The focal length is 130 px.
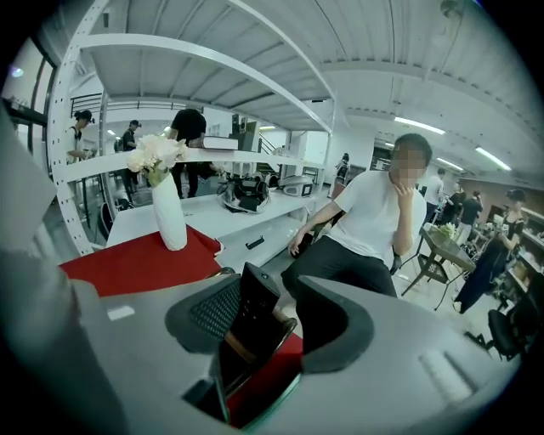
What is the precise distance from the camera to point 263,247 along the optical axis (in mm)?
957

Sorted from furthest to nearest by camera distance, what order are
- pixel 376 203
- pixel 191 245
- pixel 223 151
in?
pixel 376 203, pixel 223 151, pixel 191 245

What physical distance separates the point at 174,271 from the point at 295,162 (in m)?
0.947

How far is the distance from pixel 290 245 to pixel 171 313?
87.7cm

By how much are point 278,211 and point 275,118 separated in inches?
37.45

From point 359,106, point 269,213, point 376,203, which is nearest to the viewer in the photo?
point 376,203

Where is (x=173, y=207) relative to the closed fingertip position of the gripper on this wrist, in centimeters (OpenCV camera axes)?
(-22.3, -6.7, 16.3)

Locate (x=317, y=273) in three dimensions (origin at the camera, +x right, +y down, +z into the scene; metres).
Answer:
(0.239, 0.302, 0.585)

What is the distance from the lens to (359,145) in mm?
3660

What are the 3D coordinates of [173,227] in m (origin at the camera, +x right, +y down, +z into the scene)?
(-0.241, 0.035, 0.281)

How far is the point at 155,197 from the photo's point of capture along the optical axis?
0.807 feet

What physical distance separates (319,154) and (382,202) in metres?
4.248

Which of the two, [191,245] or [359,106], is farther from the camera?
[359,106]

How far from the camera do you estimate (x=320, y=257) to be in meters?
0.644

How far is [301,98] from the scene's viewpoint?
128.7 centimetres

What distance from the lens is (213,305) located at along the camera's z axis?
0.062m

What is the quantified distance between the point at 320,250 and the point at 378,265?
33.6 centimetres

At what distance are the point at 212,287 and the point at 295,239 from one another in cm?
82.8

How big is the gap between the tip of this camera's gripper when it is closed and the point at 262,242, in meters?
0.912

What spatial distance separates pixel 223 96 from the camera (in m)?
0.699

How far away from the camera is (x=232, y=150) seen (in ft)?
1.725

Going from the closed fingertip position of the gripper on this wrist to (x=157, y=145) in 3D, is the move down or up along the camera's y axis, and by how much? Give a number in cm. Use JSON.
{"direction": "up", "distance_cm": 18.8}

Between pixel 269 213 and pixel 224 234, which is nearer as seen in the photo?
pixel 224 234

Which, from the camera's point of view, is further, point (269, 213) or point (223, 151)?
point (269, 213)

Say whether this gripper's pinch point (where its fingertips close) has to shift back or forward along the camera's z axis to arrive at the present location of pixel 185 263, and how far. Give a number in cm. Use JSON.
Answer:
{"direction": "forward", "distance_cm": 17.1}

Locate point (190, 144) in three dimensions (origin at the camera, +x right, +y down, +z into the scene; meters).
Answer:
(-0.356, -0.315, 0.492)

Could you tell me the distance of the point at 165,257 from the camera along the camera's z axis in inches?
11.05
